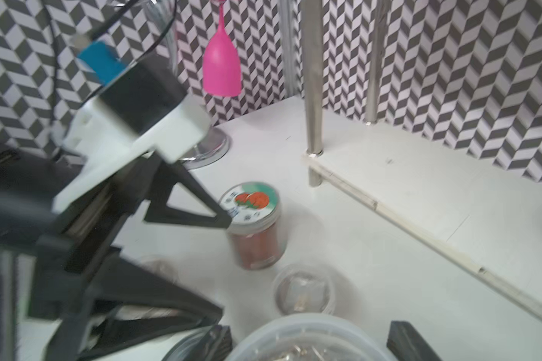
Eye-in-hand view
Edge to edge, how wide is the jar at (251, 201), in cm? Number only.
6.7
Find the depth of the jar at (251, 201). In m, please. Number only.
0.328
